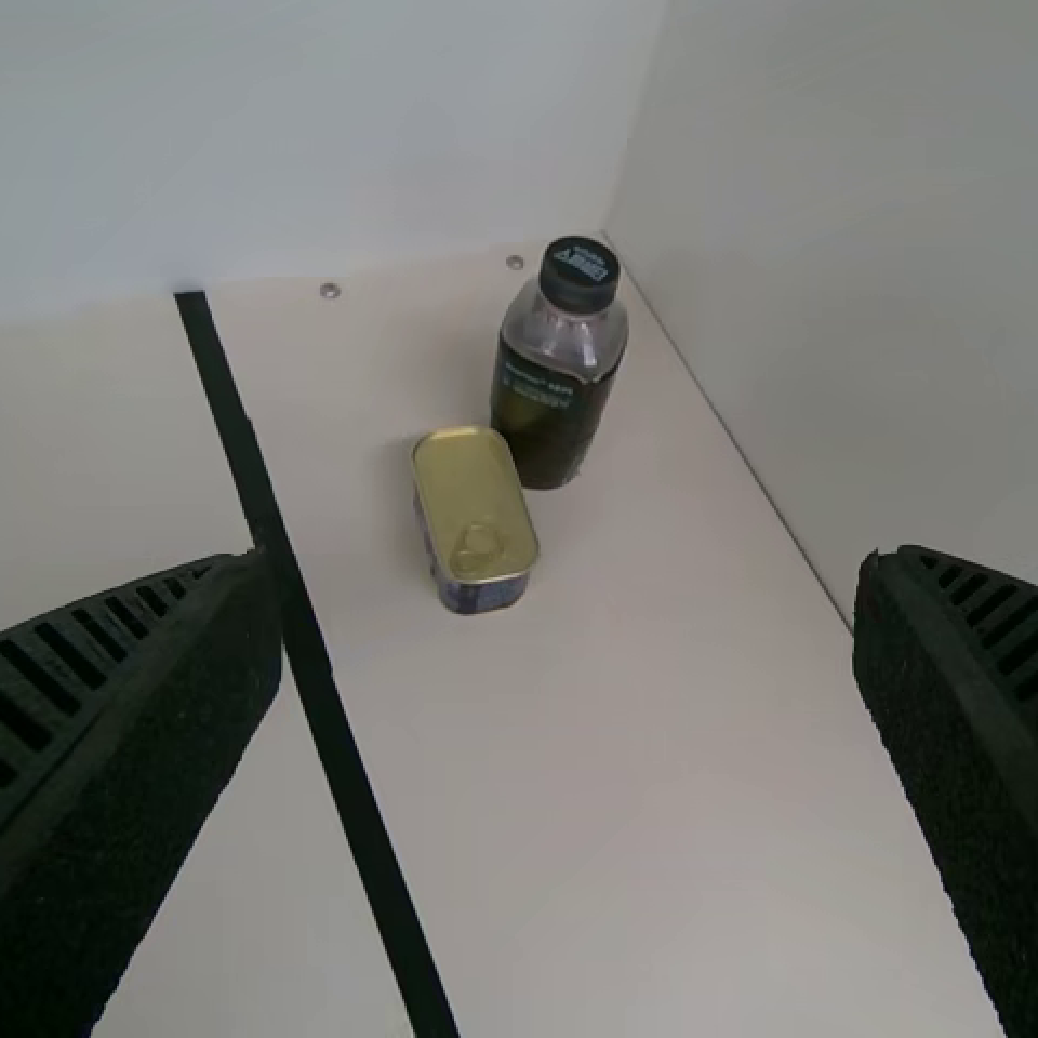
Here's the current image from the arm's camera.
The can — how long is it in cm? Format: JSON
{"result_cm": 10.7}
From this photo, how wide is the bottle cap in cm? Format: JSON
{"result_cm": 3.9}
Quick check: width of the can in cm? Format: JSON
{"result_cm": 5.7}
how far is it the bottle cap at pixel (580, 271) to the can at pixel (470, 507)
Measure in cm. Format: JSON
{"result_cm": 14.3}
